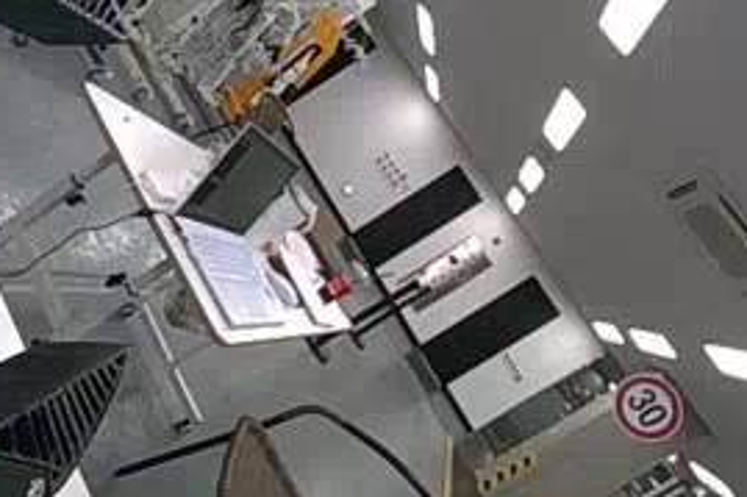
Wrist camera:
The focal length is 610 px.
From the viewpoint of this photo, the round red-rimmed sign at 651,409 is 168.0 inches away.
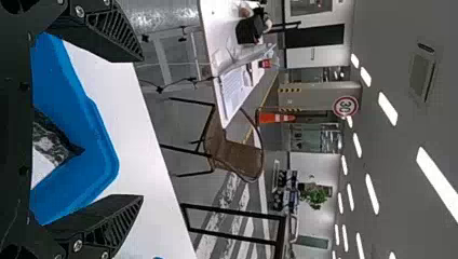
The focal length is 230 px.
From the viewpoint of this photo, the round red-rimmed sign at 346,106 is 183.3 inches away.
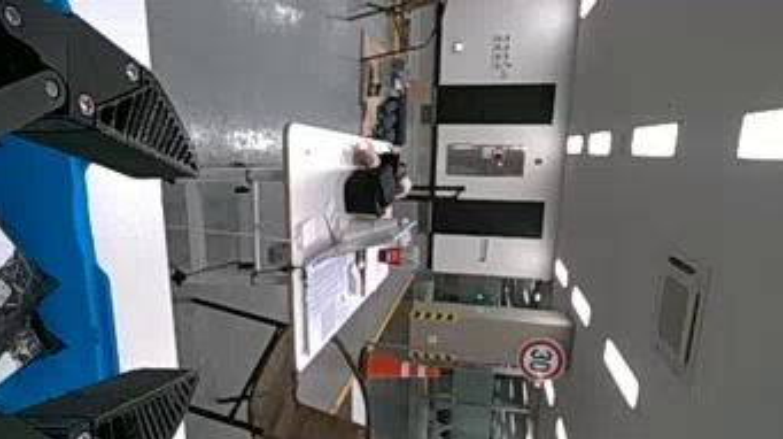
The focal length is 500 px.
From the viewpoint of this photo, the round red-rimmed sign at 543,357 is 194.3 inches away.
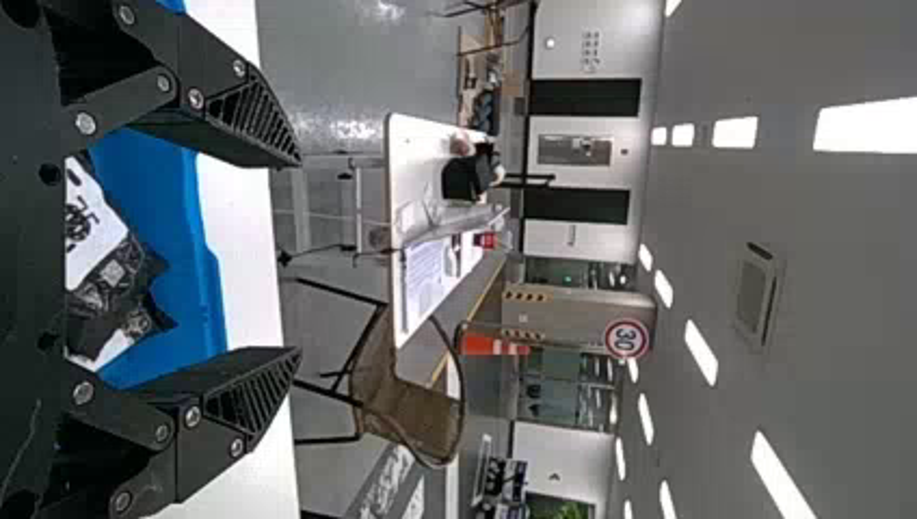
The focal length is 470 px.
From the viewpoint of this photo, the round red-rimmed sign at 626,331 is 193.4 inches away.
